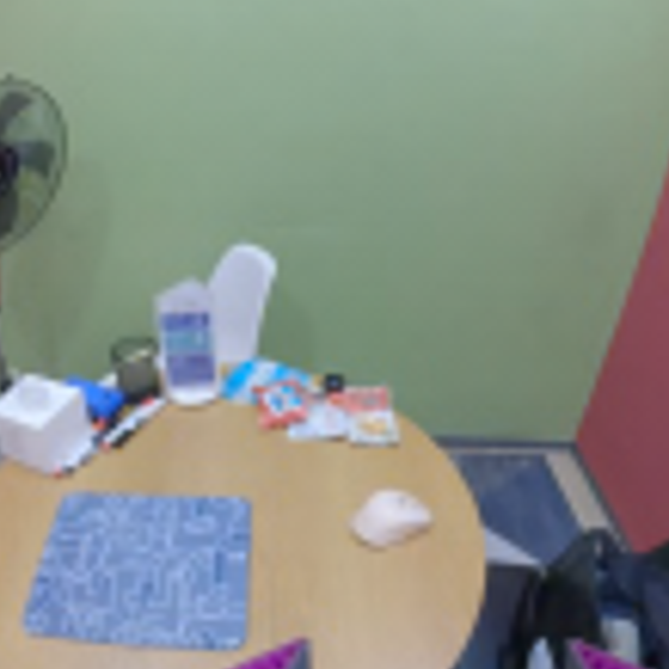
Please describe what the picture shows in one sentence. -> The picture shows a rounded wooden table holding a blue patterned mat, a crumpled-looking white object, pens, packets and white containers, with a fan to the left and green and red walls behind.
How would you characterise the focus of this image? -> Blurry, with little fine detail.
Depth ordering question: the tall white container at pixel 236,316 in front of the blue patterned mat at pixel 150,567 relative to the camera? -> No
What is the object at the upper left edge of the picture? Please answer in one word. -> Fan
Who is nearer to the camera, the point at pixel 395,518 or the green wall at pixel 395,76? Answer in a sentence. -> The closer one is the point at pixel 395,518.
